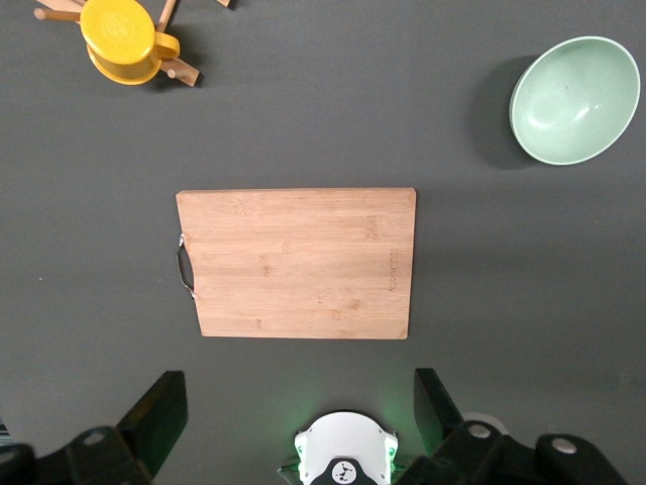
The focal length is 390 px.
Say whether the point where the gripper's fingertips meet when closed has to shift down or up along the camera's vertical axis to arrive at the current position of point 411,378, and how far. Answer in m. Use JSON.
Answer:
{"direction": "down", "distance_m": 0.158}

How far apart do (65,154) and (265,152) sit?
28.5cm

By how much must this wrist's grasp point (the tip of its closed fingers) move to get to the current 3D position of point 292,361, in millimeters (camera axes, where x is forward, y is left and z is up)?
(489, 46, -129)

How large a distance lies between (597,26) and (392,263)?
37.0cm

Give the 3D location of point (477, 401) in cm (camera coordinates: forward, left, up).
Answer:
(66.2, -25.9, -26.4)

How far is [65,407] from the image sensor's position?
727 mm

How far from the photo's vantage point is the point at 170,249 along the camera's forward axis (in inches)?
23.13

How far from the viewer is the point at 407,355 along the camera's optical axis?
2.083ft

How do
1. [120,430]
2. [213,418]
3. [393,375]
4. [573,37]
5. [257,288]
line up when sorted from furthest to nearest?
[213,418] → [393,375] → [257,288] → [573,37] → [120,430]

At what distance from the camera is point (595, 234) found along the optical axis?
540 mm

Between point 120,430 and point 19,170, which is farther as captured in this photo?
point 19,170

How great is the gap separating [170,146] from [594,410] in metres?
0.793

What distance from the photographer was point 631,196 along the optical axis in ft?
1.698

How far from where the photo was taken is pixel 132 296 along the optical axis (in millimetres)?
624

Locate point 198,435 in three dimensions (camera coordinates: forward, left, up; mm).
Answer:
(734, 241, -357)

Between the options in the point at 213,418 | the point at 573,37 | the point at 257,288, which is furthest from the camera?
the point at 213,418

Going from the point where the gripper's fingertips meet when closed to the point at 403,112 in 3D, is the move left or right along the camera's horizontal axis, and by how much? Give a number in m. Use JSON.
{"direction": "right", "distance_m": 0.108}

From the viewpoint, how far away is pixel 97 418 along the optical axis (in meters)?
0.733

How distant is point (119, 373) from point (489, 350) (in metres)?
0.632

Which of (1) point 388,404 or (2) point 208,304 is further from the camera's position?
(1) point 388,404

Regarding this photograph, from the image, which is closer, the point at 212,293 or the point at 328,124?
the point at 328,124

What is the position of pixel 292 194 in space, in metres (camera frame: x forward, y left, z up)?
(0.532, 0.046, 0.071)

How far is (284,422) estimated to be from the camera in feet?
2.321

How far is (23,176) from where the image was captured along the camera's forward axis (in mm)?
558

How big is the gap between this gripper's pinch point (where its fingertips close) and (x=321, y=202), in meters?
0.388

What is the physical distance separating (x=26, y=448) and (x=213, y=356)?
1.924 ft

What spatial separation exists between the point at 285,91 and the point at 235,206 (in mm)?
166
